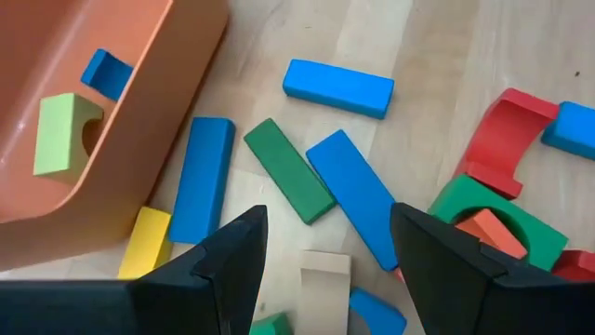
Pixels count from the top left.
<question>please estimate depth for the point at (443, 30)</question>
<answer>22.3 cm.</answer>
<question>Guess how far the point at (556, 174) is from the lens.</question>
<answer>18.8 cm.</answer>
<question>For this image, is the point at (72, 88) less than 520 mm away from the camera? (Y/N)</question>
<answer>Y.</answer>
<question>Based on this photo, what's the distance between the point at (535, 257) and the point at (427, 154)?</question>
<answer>8.2 cm.</answer>
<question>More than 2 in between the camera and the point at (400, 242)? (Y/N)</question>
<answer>Y.</answer>
